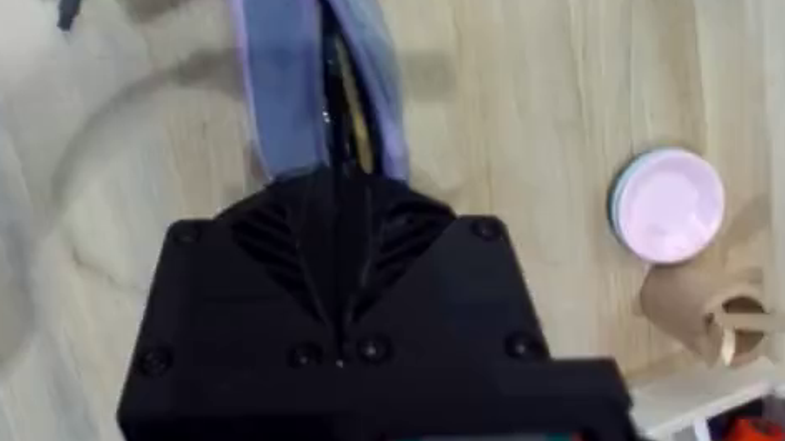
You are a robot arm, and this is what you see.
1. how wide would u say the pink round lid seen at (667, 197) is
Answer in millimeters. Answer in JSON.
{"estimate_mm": 81}
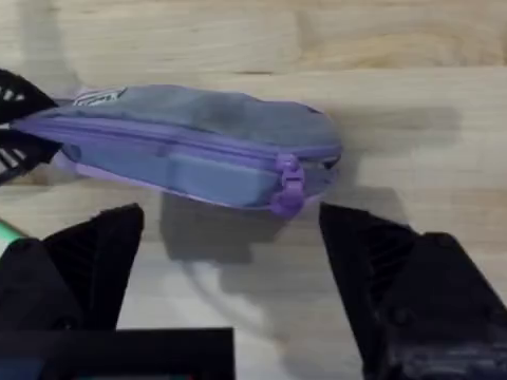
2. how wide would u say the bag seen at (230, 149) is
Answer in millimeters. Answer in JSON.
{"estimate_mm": 68}
